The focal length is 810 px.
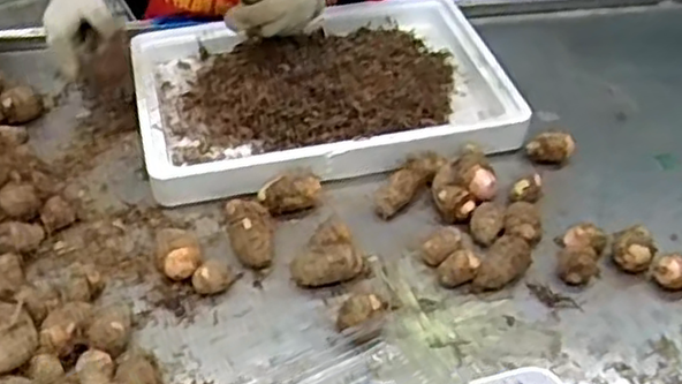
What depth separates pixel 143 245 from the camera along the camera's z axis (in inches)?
34.20

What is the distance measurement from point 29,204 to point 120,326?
0.202 m

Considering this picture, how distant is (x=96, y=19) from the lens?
37.87 inches

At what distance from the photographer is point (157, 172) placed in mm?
909

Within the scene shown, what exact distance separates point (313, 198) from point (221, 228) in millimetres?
108

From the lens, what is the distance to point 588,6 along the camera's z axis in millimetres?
1213

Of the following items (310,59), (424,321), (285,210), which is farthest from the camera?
(310,59)

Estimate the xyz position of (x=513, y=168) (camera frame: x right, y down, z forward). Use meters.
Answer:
(0.200, -0.027, 0.963)

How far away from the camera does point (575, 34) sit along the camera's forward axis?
1.202m

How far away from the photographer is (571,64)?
3.889 ft

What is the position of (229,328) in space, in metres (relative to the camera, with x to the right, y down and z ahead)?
(-0.110, 0.134, 0.794)

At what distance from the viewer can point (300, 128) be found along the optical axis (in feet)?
3.174

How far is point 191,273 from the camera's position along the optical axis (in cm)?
80.5

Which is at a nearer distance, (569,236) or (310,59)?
(569,236)

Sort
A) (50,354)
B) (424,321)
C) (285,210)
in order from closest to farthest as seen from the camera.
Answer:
(50,354) < (424,321) < (285,210)

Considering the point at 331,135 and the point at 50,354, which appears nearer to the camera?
the point at 50,354

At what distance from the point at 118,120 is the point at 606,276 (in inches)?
23.82

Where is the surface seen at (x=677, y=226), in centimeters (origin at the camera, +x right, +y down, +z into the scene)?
(36.5, 3.7, 90.6)

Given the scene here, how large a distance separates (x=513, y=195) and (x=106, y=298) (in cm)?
44.9

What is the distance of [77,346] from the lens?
28.94 inches

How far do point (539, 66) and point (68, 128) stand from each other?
683 millimetres

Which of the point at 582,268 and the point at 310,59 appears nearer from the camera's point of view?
the point at 582,268

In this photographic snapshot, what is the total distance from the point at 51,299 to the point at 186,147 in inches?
10.46
